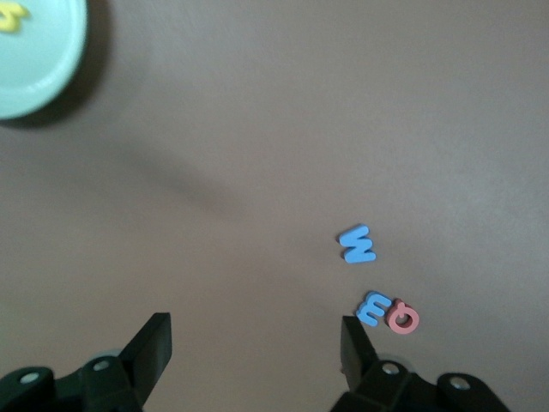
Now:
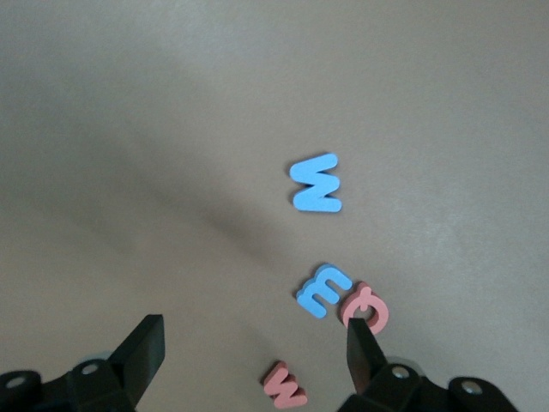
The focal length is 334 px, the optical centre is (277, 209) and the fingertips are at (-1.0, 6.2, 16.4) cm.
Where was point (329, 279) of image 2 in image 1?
[376, 301]
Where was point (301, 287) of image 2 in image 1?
[358, 308]
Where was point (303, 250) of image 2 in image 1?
[355, 285]
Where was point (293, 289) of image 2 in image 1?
[353, 310]
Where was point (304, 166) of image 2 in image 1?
[348, 236]
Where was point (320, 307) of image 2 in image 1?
[373, 319]
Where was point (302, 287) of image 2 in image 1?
[358, 308]
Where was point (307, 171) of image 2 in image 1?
[350, 239]
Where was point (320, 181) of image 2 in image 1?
[360, 243]
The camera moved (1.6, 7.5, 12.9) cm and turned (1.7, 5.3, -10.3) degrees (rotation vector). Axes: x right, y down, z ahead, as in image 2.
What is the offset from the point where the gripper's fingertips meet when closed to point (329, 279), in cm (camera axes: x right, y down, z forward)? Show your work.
In image 1: (376, 301)
Lens distortion: small
With the camera's turn undone = (376, 301) rotated by (-1.7, -5.3, 10.3) degrees = (326, 323)
Disparity in y = 323 − 279 = 44 px
Pixels from centre = 323 − 209 = 114 px
Depth = (focal length × move down − pixels from centre × move ahead) / disparity = (334 × 7.5 − 114 × 12.9) / 44 = (2505 − 1470.6) / 44 = 1034.4 / 44 = 23.5 cm
Right of the camera = (x − centre x) × depth / focal length = (329 − 277) × 23.5 / 334 = 3.7 cm
Down from the camera = (y − centre y) × depth / focal length = (279 − 209) × 23.5 / 334 = 4.9 cm
From the fingertips = (right, down, depth) − fingertips = (3.7, 4.9, 23.5) − (-1.0, 6.2, 16.4) = (4.7, -1.3, 7.1) cm
Would the fingertips close on that exact spot? no
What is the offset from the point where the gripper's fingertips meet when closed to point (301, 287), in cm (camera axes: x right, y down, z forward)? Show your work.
In image 1: (358, 308)
Lens distortion: small
With the camera's turn undone = (358, 308) rotated by (-1.7, -5.3, 10.3) degrees = (307, 327)
Disparity in y = 327 − 287 = 40 px
Pixels from centre = 327 − 209 = 118 px
Depth = (focal length × move down − pixels from centre × move ahead) / disparity = (334 × 7.5 − 118 × 12.9) / 40 = (2505 − 1522.2) / 40 = 982.8 / 40 = 24.6 cm
Right of the camera = (x − centre x) × depth / focal length = (301 − 277) × 24.6 / 334 = 1.8 cm
Down from the camera = (y − centre y) × depth / focal length = (287 − 209) × 24.6 / 334 = 5.7 cm
From the fingertips = (right, down, depth) − fingertips = (1.8, 5.7, 24.6) − (-1.0, 6.2, 16.4) = (2.8, -0.5, 8.2) cm
Would the fingertips close on that exact spot? no
